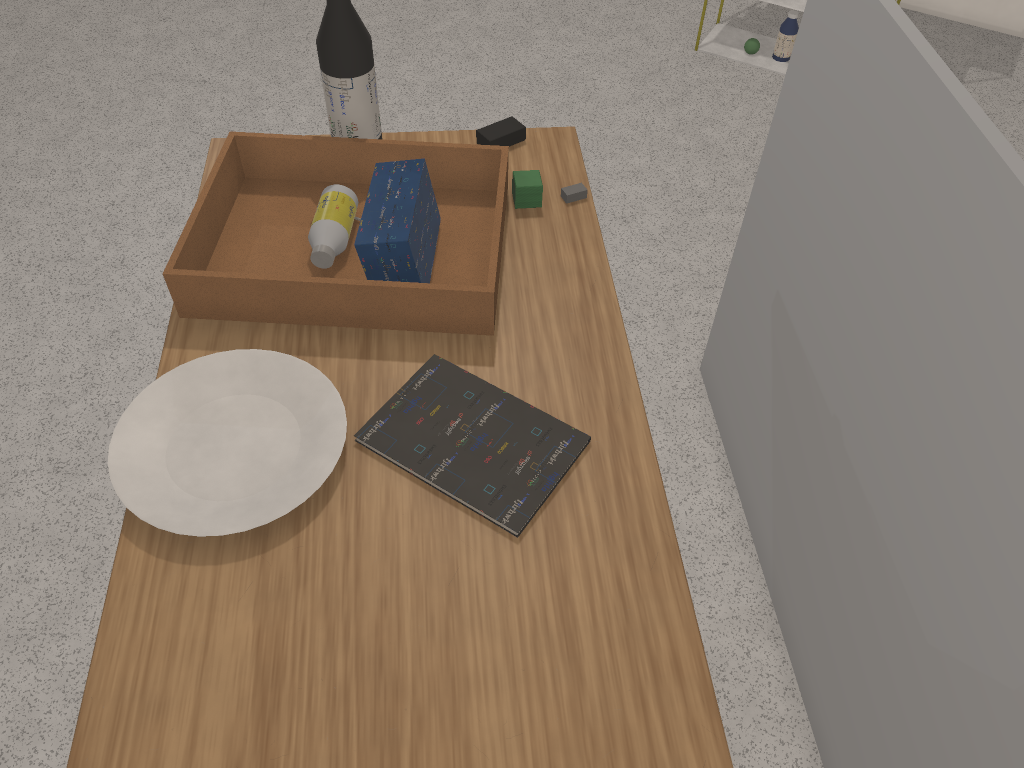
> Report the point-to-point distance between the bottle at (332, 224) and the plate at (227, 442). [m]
0.33
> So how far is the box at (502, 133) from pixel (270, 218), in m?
0.38
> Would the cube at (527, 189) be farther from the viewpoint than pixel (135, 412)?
yes
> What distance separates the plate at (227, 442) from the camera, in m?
0.95
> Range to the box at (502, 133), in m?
1.32
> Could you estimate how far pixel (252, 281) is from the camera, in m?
1.03
